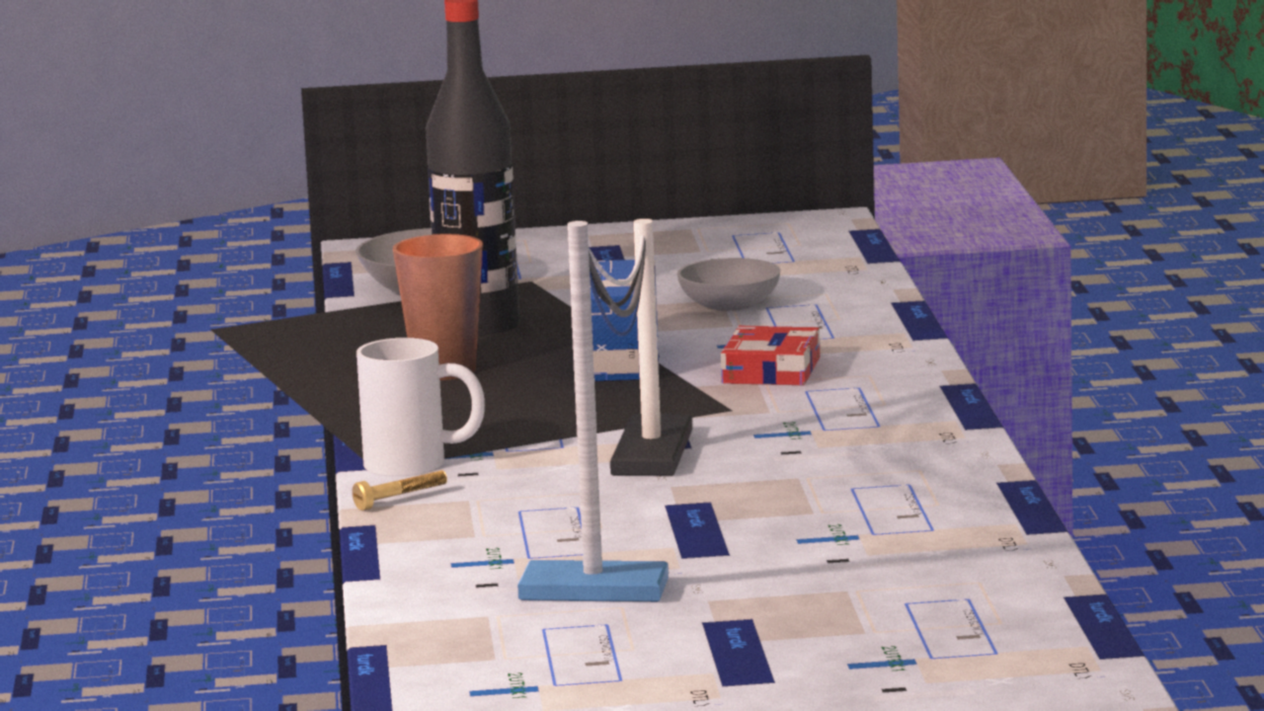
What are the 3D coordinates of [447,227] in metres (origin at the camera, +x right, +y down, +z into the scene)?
(-0.165, -0.115, 3.435)

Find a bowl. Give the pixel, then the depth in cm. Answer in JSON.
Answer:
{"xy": [729, 282], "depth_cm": 355.5}

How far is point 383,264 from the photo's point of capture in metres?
3.548

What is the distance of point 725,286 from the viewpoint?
3.471 meters

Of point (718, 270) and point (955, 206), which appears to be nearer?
point (718, 270)

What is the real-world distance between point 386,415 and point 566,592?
0.343 metres

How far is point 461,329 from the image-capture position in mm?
3319

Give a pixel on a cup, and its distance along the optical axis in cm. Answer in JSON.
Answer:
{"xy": [441, 293], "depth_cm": 330.0}

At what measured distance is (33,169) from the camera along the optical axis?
6.417 m

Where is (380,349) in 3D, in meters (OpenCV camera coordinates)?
(-0.204, -0.005, 3.113)

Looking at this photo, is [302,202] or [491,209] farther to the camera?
[302,202]

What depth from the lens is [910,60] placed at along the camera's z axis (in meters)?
6.469

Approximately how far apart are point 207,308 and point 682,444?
303.0 cm

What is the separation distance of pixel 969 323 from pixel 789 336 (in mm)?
1158

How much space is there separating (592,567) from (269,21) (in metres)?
3.905

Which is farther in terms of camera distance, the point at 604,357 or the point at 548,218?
the point at 548,218

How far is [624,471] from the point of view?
3.058m

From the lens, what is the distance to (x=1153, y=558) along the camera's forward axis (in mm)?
4775

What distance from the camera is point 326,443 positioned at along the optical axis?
12.741 feet
